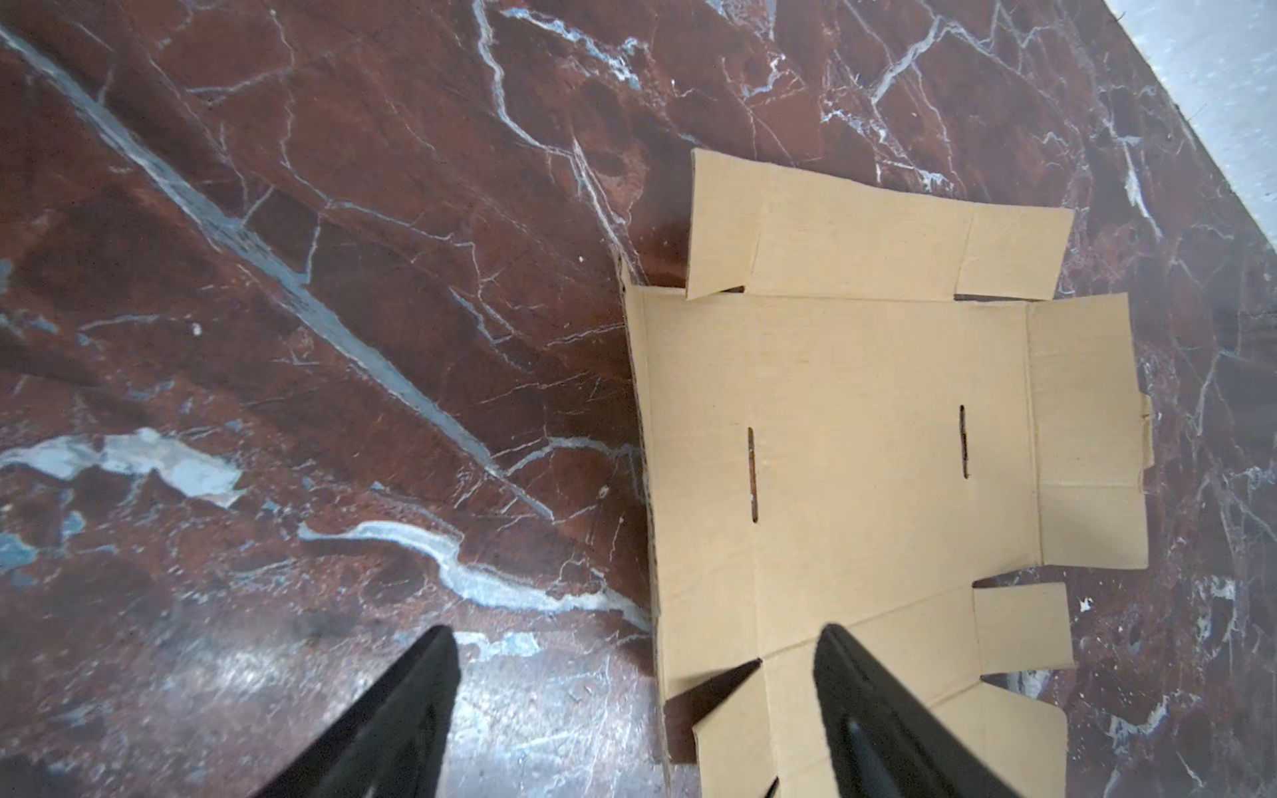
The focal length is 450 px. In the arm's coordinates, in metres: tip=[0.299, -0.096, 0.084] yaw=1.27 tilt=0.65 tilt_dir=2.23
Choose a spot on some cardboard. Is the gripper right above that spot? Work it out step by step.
Cardboard: at (893, 441)
Going straight down, the gripper lands at: (548, 557)
Gap right in the image: about 0.181 m
Gap up in the image: about 0.035 m
Image right, in the arm's axes = (cos(yaw), sin(yaw)) = (cos(1.27), sin(1.27)) = (0.296, 0.955)
Image up, in the arm's axes = (-sin(yaw), cos(yaw)) = (-0.955, 0.296)
Move = gap right * image right + gap up * image up = 0.181 * (0.296, 0.955) + 0.035 * (-0.955, 0.296) = (0.020, 0.183) m
Target = tip + move = (0.299, -0.096) + (0.020, 0.183) = (0.319, 0.087) m
Distance to move = sqrt(0.020^2 + 0.183^2) = 0.184 m
Lined up (within 0.02 m)? 0.184 >= 0.02, so no
